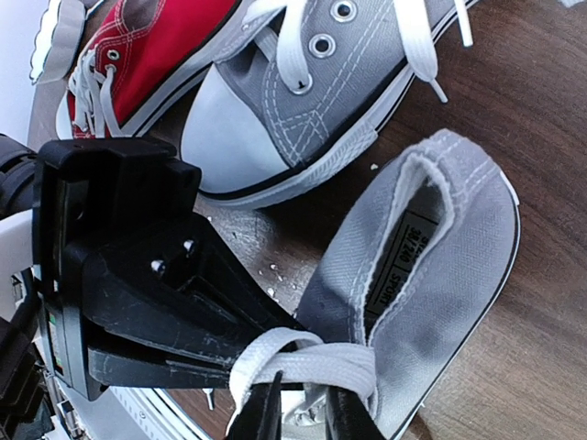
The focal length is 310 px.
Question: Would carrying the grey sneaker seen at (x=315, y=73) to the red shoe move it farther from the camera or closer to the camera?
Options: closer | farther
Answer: farther

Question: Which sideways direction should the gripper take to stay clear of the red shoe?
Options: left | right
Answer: right

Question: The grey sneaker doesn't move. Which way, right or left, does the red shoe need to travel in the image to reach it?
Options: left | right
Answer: right

